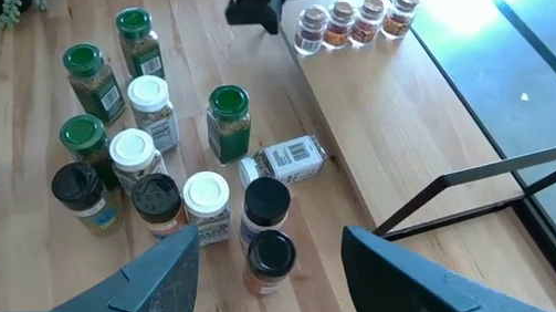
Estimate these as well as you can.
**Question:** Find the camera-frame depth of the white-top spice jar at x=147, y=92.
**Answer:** It's about 40.1cm away.

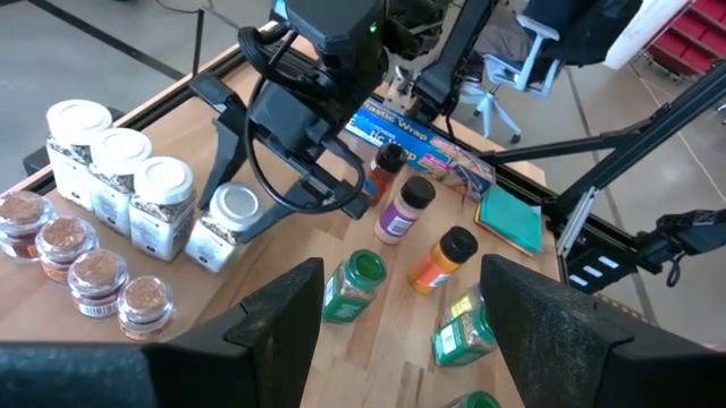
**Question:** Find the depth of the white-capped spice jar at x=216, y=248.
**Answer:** It's about 34.3cm away.

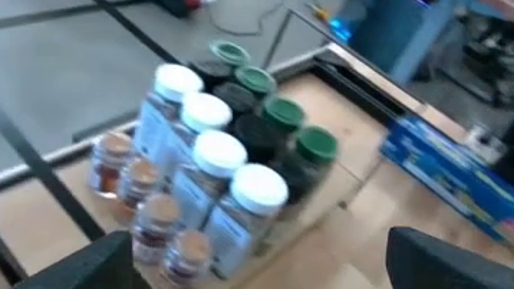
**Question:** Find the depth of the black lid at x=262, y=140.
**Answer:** It's about 41.9cm away.

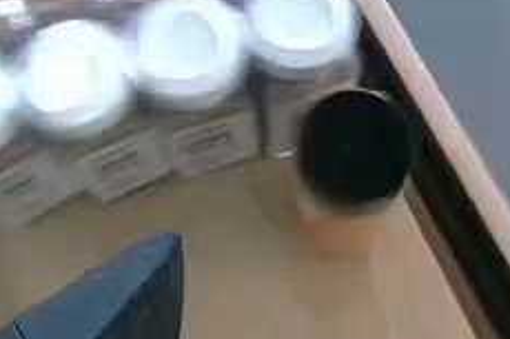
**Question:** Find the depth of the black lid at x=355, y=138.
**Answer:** It's about 26.4cm away.

